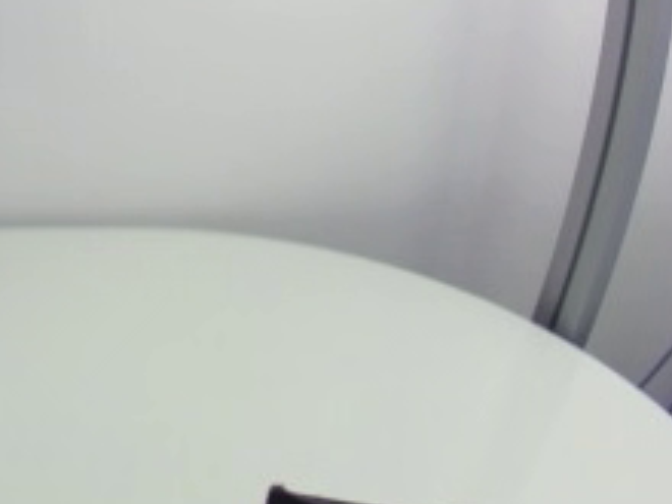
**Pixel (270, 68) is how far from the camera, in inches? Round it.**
30 inches.

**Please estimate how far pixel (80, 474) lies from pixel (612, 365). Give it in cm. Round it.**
104 centimeters.

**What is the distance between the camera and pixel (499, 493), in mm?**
475 millimeters.

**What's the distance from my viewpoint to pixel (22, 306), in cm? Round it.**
55 centimeters.

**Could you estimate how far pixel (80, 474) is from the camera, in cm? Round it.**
39 centimeters.

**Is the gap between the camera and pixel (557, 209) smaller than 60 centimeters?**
No.

